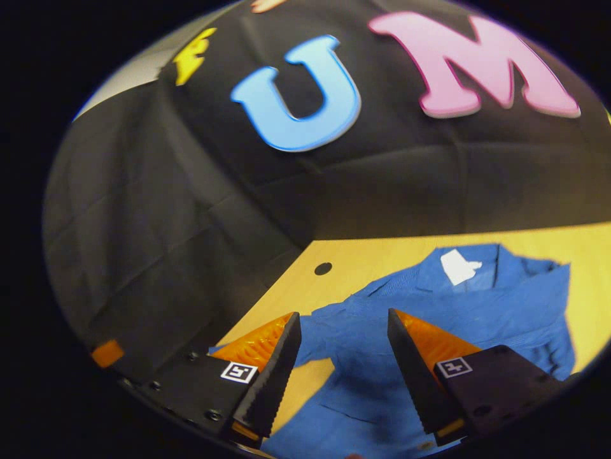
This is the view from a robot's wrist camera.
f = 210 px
From the camera's point of view, is the blue garment @ (x=438, y=300) or the surface at (x=199, y=133) farther away?
1) the blue garment @ (x=438, y=300) 2) the surface at (x=199, y=133)
Answer: 2
Estimate how far the surface at (x=349, y=319) lies from the blue garment @ (x=438, y=300) in the physical scene.
1) 0.17 m 2) 0.05 m 3) 0.09 m
Answer: 1
between the surface at (x=244, y=296) and the surface at (x=353, y=258) which is further from camera
1) the surface at (x=244, y=296) 2) the surface at (x=353, y=258)
Answer: 1
From the surface at (x=370, y=153), how far is the surface at (x=420, y=155)?
1) 0.11 m 2) 0.02 m 3) 0.23 m 4) 0.05 m
Answer: 1
